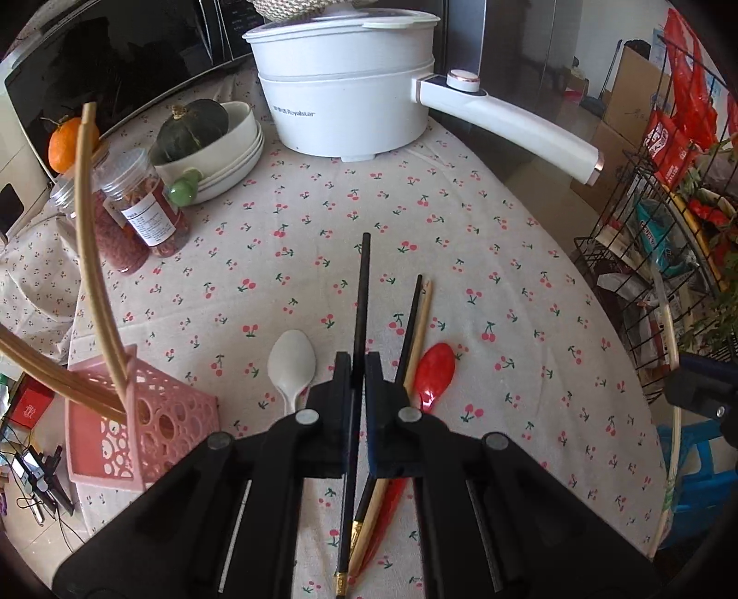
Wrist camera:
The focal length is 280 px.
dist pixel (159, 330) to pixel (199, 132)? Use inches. 8.7 inches
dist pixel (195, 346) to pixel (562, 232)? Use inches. 34.9 inches
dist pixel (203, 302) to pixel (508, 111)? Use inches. 13.5 inches
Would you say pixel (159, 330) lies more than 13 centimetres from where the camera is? Yes
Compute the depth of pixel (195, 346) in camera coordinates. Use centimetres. 21.6 centimetres
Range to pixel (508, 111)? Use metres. 0.203 metres
